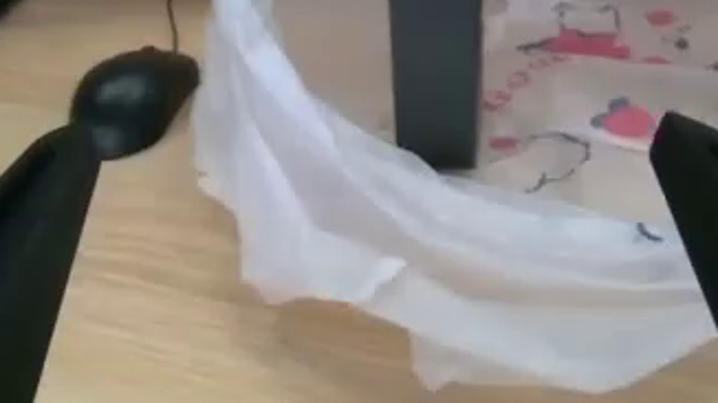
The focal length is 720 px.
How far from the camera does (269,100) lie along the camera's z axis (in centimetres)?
25.2

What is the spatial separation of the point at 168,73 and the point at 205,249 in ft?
0.413

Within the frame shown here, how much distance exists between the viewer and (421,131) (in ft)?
1.032

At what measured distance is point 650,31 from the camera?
16.45 inches

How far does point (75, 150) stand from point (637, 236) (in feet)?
0.718

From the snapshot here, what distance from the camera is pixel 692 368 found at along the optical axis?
237 mm

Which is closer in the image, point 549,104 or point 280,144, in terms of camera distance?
point 280,144

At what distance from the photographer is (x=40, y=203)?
0.326 feet

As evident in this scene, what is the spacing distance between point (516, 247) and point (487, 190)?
0.184 ft

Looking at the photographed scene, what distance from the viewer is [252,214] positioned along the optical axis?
0.249 meters

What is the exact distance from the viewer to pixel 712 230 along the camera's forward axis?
4.26 inches

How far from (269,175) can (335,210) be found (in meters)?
0.026

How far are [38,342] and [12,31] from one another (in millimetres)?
490

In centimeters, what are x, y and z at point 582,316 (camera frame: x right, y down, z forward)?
(6.8, 3.5, 22.5)

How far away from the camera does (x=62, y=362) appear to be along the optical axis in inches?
10.32

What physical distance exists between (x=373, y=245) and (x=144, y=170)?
0.534 ft

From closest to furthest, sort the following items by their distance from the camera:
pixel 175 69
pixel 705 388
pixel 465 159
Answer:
pixel 705 388, pixel 465 159, pixel 175 69

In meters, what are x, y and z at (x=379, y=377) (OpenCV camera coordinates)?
(0.006, 0.059, 0.245)

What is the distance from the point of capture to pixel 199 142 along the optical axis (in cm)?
33.9

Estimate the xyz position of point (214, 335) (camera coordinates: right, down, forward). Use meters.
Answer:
(-0.054, 0.050, 0.266)

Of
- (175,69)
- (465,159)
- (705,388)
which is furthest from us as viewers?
(175,69)

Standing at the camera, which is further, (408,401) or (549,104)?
(549,104)
